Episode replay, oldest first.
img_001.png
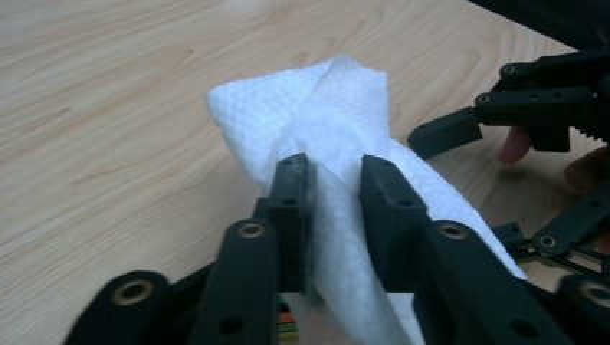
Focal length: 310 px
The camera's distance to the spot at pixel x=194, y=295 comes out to 0.06 metres.
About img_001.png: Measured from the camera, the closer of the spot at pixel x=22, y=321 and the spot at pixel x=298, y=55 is the spot at pixel x=22, y=321.
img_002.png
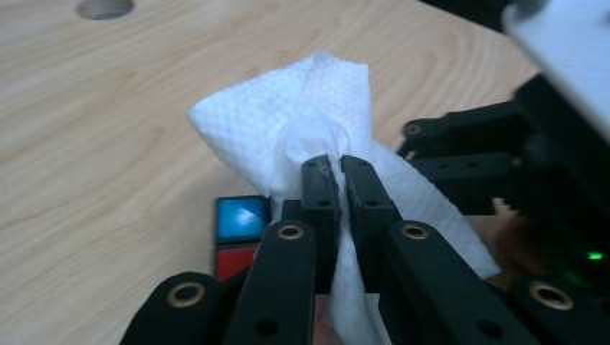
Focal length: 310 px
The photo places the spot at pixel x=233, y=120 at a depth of 0.10 metres.
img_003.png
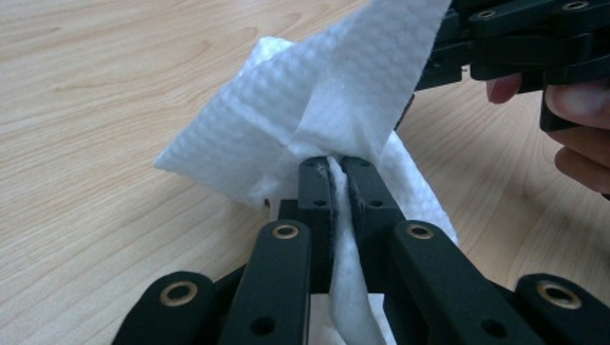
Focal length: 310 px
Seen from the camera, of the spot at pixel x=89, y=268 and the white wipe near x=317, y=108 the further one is the spot at pixel x=89, y=268.
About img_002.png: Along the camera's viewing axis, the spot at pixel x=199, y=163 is 0.19 metres out.
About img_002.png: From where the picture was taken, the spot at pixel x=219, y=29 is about 0.28 metres away.
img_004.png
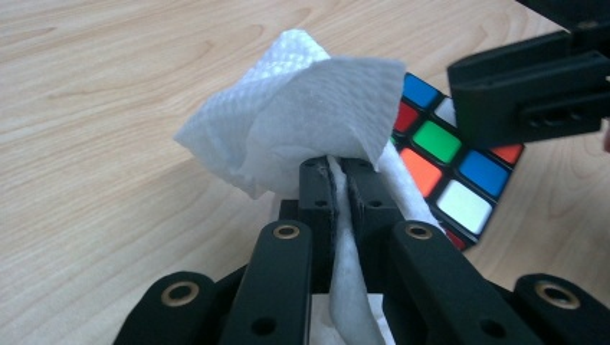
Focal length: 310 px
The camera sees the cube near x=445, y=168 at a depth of 0.10 metres.
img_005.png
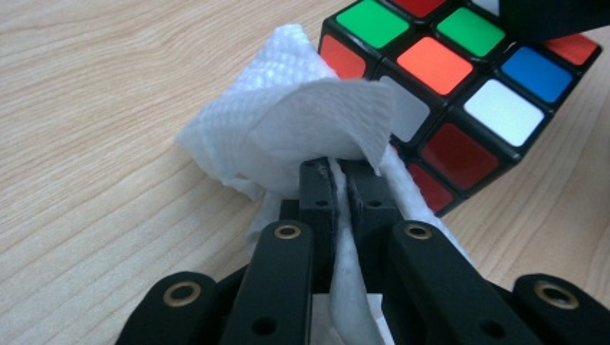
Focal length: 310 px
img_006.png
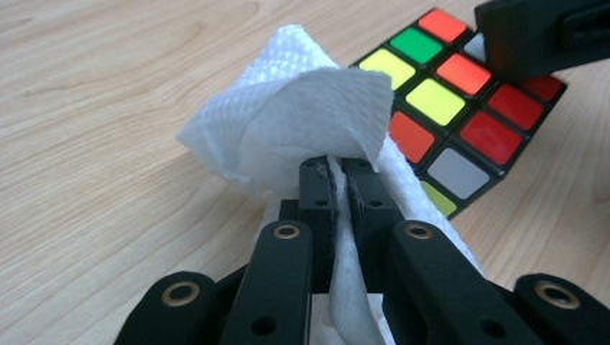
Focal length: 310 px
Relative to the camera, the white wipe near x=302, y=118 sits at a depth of 0.08 metres.
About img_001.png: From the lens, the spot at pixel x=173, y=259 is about 0.15 metres away.
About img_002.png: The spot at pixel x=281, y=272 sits 0.06 metres from the camera.
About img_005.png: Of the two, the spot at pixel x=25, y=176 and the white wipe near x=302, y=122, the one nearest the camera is the white wipe near x=302, y=122.
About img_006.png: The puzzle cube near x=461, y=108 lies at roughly 0.09 metres from the camera.
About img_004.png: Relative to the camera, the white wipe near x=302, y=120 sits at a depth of 0.09 metres.
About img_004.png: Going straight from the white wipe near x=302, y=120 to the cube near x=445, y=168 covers 0.05 metres.
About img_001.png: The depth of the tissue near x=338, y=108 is 0.11 metres.
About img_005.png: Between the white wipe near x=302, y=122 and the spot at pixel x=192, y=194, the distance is 0.05 metres.
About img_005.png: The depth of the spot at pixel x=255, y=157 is 0.09 metres.
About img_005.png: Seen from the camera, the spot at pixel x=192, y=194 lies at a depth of 0.11 metres.
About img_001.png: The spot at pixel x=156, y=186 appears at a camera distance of 0.17 metres.
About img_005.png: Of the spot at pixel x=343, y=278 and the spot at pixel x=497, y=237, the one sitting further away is the spot at pixel x=497, y=237.
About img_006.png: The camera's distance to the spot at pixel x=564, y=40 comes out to 0.09 metres.
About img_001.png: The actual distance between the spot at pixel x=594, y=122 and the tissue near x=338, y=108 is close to 0.13 metres.
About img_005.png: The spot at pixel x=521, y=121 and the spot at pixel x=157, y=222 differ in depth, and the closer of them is the spot at pixel x=521, y=121.
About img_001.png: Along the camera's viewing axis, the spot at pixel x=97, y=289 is 0.14 metres out.
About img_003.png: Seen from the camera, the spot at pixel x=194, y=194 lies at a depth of 0.15 metres.
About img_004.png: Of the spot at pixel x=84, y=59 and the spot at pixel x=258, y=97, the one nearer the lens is the spot at pixel x=258, y=97.
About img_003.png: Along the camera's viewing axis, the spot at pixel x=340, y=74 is 0.08 metres out.
